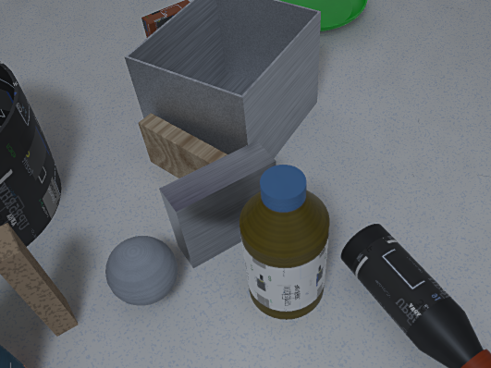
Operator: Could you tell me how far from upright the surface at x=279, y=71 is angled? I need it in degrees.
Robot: 0 degrees
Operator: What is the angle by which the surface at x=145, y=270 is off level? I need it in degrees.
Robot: 38 degrees
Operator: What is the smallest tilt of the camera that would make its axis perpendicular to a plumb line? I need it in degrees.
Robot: 48 degrees
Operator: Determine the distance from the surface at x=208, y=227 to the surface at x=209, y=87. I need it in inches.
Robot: 4.6 inches
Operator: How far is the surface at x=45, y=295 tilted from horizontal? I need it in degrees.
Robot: 90 degrees
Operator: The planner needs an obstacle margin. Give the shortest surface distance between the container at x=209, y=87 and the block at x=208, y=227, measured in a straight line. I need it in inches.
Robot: 0.8 inches
